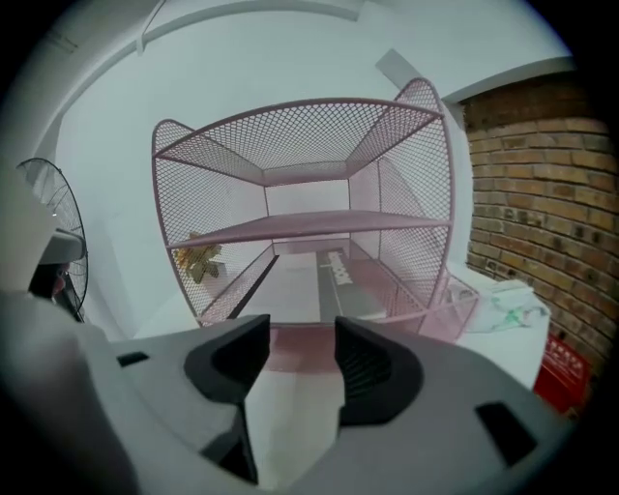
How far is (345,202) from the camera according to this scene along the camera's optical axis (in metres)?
0.379

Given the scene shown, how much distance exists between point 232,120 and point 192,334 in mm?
124

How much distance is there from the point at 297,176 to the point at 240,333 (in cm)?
37.6

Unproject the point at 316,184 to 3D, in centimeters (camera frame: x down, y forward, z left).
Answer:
(-16.9, 37.0, -3.2)

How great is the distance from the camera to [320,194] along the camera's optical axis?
1.235 ft

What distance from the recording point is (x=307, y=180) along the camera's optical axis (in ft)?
1.192

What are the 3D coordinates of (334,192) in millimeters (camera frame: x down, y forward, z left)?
(-147, 373, -79)

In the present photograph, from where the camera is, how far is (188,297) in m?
0.119

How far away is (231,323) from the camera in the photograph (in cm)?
7.3

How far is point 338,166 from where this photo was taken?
0.345 m

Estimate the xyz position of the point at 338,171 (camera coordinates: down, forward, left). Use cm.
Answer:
(-19.7, 34.8, -8.9)

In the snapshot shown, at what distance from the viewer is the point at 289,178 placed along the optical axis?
36.4cm

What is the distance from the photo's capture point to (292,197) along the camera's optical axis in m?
0.383

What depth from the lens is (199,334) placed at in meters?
0.052

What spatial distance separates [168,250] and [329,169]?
0.371 m
